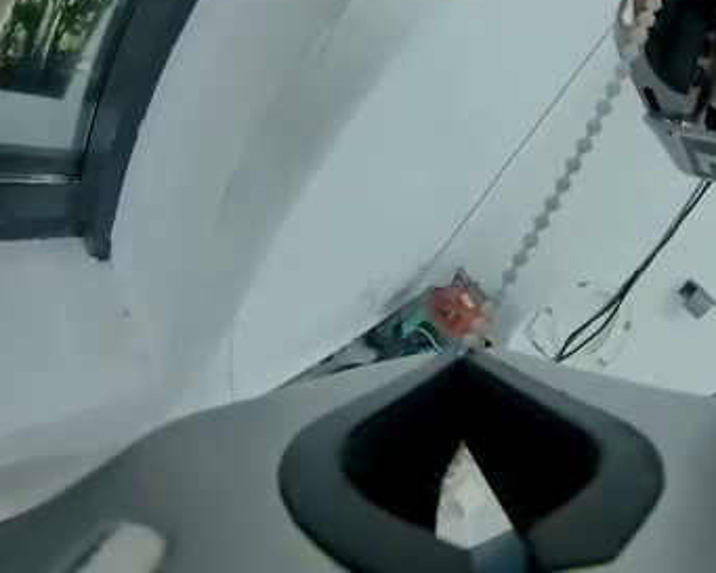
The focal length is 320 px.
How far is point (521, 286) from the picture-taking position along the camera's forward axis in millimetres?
1550

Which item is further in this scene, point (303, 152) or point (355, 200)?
point (355, 200)

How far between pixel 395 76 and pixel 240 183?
177 millimetres

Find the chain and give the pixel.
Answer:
(576, 164)

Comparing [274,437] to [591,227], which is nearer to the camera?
[274,437]

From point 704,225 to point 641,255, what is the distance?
14.70 inches

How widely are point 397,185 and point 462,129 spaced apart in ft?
0.490

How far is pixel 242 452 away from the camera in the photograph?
6.9 centimetres

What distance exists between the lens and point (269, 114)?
229 millimetres

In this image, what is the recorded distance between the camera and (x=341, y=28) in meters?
0.188

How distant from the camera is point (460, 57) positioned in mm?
293

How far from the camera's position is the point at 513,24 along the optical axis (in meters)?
0.284

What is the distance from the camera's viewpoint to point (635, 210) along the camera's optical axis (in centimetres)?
111.4

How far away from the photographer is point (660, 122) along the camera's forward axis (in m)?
0.101

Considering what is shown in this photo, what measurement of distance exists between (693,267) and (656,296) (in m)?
0.254

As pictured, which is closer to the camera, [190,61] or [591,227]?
[190,61]

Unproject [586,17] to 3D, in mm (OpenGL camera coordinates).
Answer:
(446, 547, -379)

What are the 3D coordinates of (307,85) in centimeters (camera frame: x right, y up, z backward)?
(-4.8, 15.2, -22.2)
